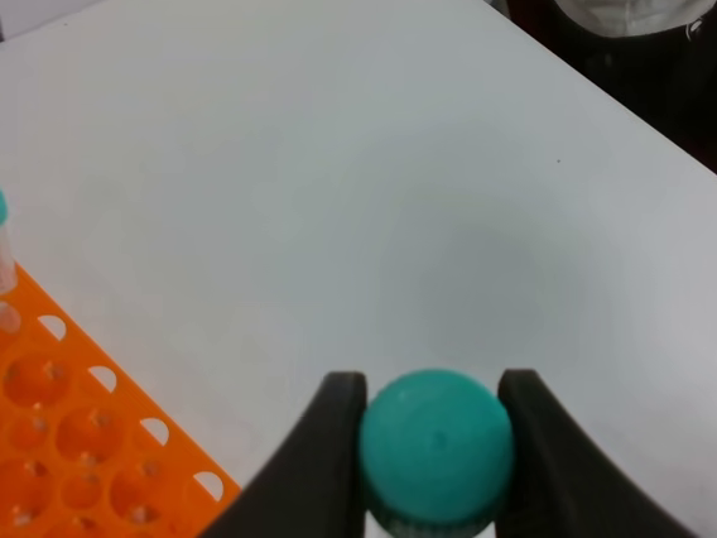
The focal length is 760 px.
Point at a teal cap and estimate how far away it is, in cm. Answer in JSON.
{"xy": [436, 436], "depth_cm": 9.7}
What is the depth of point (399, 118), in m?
0.530
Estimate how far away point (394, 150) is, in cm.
51.1
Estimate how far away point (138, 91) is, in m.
0.481
